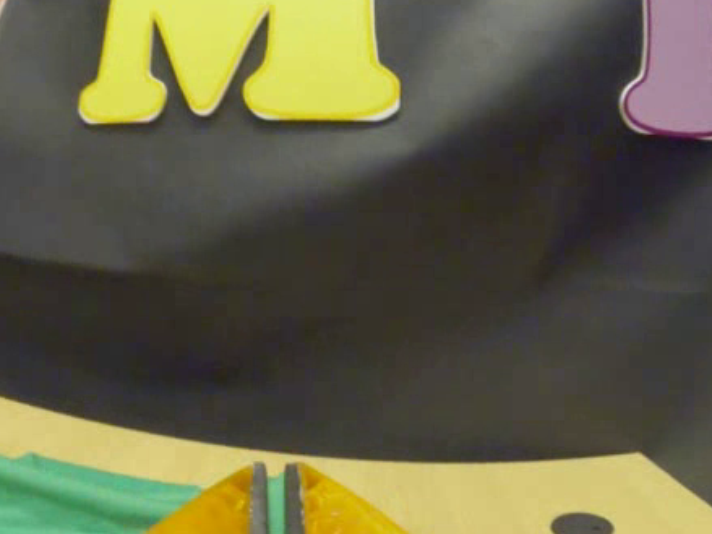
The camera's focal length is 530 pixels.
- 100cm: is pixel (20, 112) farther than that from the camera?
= Nope
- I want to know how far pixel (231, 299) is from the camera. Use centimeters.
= 48.8
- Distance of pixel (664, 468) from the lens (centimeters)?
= 46.1
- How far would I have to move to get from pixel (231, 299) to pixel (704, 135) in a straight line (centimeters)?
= 50.5
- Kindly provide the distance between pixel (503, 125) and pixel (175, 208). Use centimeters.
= 32.0
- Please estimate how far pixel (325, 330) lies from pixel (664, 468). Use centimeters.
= 42.2
